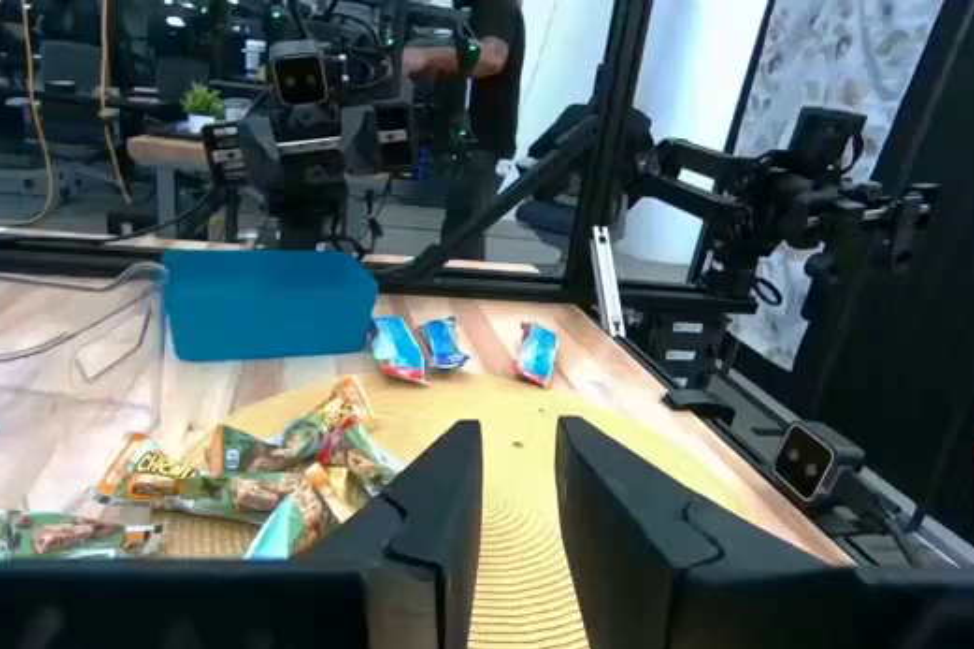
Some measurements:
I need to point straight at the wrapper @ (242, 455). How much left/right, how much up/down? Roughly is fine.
Left by 147 mm / down by 133 mm.
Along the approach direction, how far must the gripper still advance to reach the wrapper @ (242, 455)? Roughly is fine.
~223 mm.
